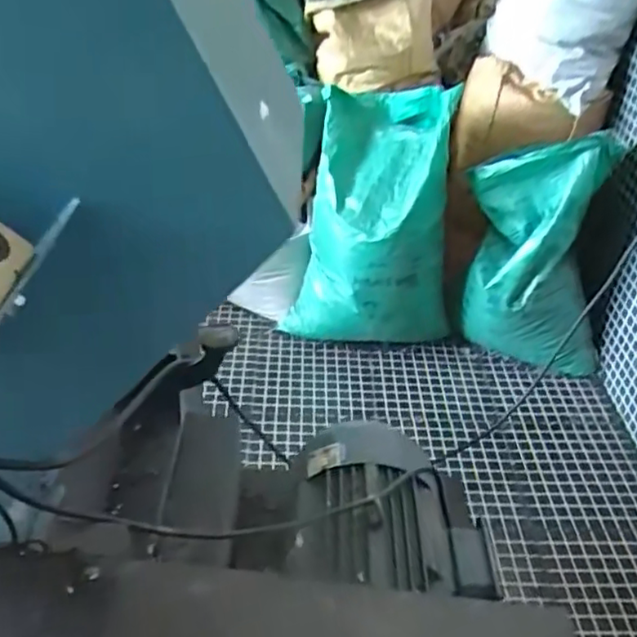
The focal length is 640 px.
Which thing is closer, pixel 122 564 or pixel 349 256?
pixel 122 564

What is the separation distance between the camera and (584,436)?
152.4cm

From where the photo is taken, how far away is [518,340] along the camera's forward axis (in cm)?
163.4

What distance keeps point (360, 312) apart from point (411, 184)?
0.340 m

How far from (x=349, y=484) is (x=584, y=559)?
0.700 meters

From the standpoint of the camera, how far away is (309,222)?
173.5cm

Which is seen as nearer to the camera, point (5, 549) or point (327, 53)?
point (5, 549)

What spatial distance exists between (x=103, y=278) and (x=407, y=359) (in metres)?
1.220

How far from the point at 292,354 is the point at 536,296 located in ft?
2.057

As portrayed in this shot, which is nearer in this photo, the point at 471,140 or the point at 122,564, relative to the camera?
the point at 122,564

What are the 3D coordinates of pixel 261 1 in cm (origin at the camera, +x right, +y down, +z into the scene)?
(-14.9, -83.1, 166.8)

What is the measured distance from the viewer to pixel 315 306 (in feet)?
5.486

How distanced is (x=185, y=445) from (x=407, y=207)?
836 millimetres

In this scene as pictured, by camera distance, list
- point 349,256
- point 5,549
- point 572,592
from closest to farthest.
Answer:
point 5,549
point 572,592
point 349,256

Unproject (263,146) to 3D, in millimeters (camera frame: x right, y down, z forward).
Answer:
(-82, -255, 945)

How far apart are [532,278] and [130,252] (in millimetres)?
1165

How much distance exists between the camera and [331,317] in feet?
5.363

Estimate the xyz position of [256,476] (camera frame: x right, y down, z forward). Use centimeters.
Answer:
(-10.9, 27.6, 111.3)

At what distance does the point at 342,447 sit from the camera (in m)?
0.870

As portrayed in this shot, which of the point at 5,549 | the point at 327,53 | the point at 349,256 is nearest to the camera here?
the point at 5,549

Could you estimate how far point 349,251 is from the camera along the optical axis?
4.961ft

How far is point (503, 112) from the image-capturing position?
1629 millimetres

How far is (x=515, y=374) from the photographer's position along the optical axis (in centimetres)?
166.3
